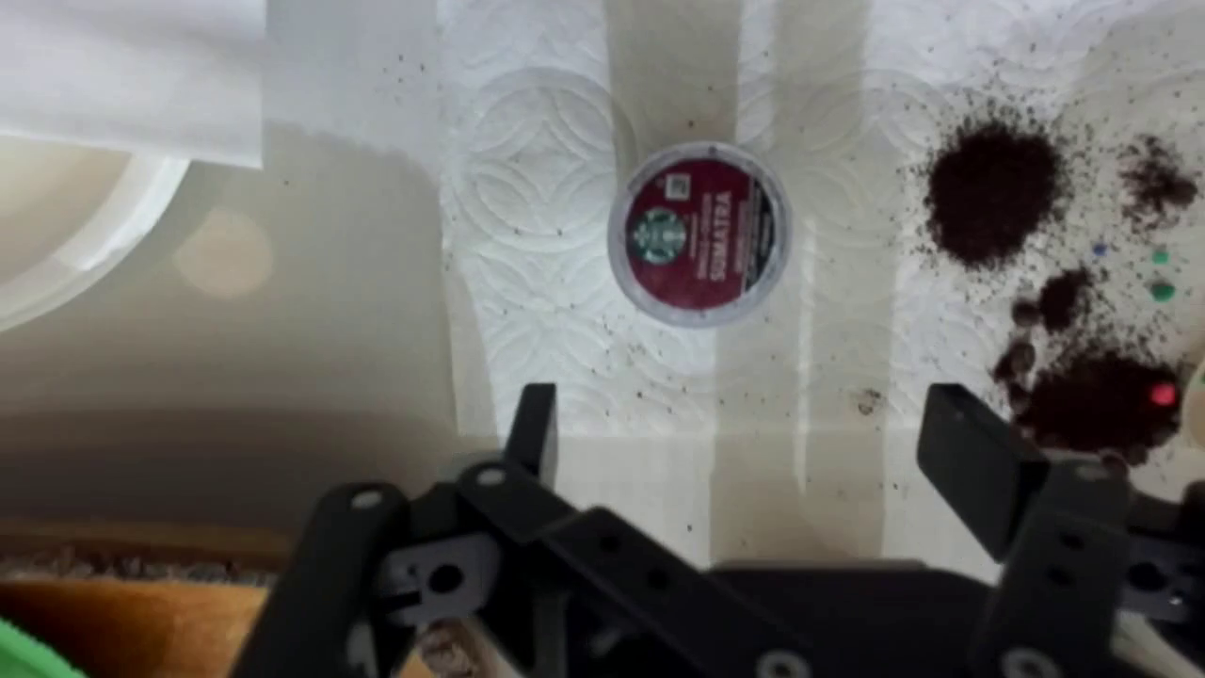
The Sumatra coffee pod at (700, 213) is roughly 4.8 centimeters across.
